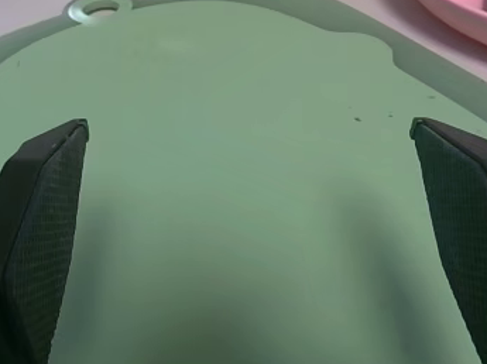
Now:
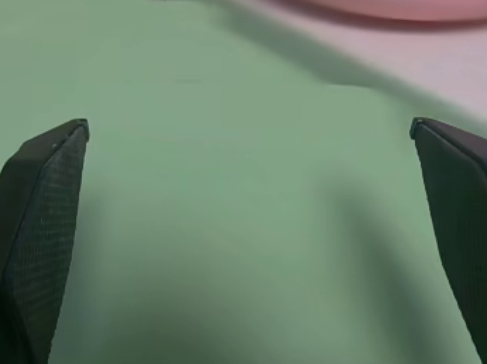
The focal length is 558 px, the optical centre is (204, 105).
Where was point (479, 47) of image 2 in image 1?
out of view
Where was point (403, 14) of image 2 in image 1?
out of view
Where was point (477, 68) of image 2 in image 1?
out of view
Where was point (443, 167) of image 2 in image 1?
on the gripper
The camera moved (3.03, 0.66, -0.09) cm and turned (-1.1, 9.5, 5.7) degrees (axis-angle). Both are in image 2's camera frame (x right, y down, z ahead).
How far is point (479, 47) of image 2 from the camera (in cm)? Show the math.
Match in image 1: out of view, so can't triangulate
Estimated depth ≈ 21.5 cm
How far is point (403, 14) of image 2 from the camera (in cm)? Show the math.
Match in image 1: out of view, so can't triangulate
Estimated depth ≈ 23.0 cm
